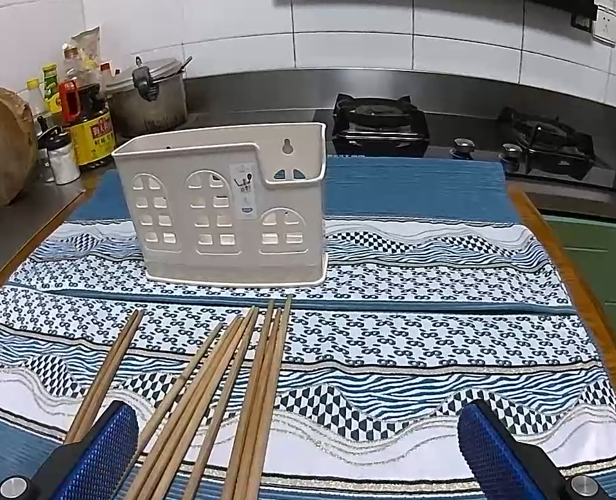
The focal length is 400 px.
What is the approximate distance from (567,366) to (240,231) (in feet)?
1.04

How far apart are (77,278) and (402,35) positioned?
992mm

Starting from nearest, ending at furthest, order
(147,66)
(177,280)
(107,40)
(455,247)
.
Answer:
(177,280) → (455,247) → (147,66) → (107,40)

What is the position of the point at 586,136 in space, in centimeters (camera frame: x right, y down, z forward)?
(66.8, -29.3, 75.7)

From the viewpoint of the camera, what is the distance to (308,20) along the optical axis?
0.97m

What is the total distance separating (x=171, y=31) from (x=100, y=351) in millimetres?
1027

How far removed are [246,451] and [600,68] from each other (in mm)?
1359

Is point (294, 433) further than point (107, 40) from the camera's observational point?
No

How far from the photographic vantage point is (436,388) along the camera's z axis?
27.8 centimetres

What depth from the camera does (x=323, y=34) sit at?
38.86 inches

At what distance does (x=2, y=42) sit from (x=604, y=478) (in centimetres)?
125.9

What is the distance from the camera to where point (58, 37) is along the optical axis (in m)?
0.86

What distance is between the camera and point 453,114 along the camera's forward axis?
3.418 ft

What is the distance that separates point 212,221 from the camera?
351 mm

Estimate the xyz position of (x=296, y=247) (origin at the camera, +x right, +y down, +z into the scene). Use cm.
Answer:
(-1.0, -0.2, 36.2)

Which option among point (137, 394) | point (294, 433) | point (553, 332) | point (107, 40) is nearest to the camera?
point (294, 433)

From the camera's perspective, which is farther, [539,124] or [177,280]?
[539,124]

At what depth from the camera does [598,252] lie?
2.151 ft

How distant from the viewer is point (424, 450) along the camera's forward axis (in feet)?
0.77

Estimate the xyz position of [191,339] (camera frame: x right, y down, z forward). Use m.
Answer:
(-0.103, 0.078, 0.331)

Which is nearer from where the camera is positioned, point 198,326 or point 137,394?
point 137,394

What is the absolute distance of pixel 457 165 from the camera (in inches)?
22.43

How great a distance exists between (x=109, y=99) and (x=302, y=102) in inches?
20.88
